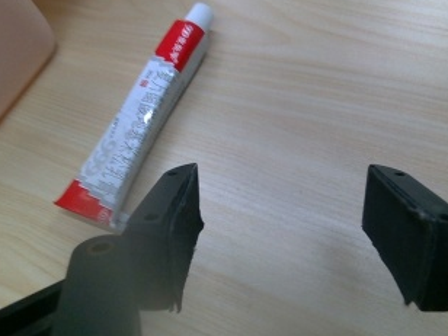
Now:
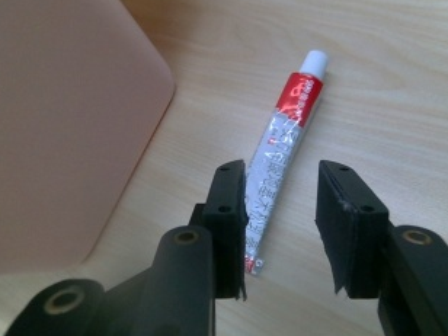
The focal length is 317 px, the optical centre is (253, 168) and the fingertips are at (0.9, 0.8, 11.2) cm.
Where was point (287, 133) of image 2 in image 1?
[161, 74]
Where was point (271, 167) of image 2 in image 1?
[140, 109]
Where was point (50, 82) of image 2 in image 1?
out of view
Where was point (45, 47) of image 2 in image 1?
out of view
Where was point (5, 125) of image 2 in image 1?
out of view
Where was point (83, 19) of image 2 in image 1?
out of view
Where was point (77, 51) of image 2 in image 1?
out of view
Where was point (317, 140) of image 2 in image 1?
[201, 91]
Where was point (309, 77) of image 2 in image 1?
[189, 23]
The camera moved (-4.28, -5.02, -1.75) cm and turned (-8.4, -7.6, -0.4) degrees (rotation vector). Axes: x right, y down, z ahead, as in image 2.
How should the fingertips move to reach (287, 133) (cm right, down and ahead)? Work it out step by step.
In image 1: (161, 74)
Lens distortion: small
Corrected for the turn = (161, 74) rotated by (8.4, 7.6, 0.4) degrees = (202, 24)
Disparity in y = 24 - 133 = -109 px
Pixels from centre = 24 - 168 = -144 px
Depth = (focal length · move down - pixels from centre · move ahead) / disparity = (317 · (-5.02) - (-144) · (-1.75)) / (-109) = (-1591.34 - 252) / (-109) = -1843.34 / (-109) = 16.9 cm
Right of the camera = (x - centre x) · depth / focal length = (287 - 253) · 16.9 / 317 = 1.8 cm
Down from the camera = (y - centre y) · depth / focal length = (133 - 168) · 16.9 / 317 = -1.9 cm
Offset = (right, down, depth) - fingertips = (1.8, -1.9, 16.9) - (0.9, 0.8, 11.2) = (0.9, -2.7, 5.7) cm
Would the fingertips close on that exact spot? no
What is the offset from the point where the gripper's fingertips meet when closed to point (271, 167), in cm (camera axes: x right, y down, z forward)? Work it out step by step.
In image 1: (140, 109)
Lens distortion: small
Corrected for the turn = (140, 109) rotated by (8.4, 7.6, 0.4) degrees = (183, 62)
Disparity in y = 62 - 167 = -105 px
Pixels from centre = 62 - 168 = -106 px
Depth = (focal length · move down - pixels from centre · move ahead) / disparity = (317 · (-5.02) - (-106) · (-1.75)) / (-105) = (-1591.34 - 185.5) / (-105) = -1776.84 / (-105) = 16.9 cm
Right of the camera = (x - centre x) · depth / focal length = (271 - 253) · 16.9 / 317 = 1.0 cm
Down from the camera = (y - centre y) · depth / focal length = (167 - 168) · 16.9 / 317 = -0.1 cm
Offset = (right, down, depth) - fingertips = (1.0, -0.1, 16.9) - (0.9, 0.8, 11.2) = (0.1, -0.9, 5.7) cm
Would the fingertips close on that exact spot? no
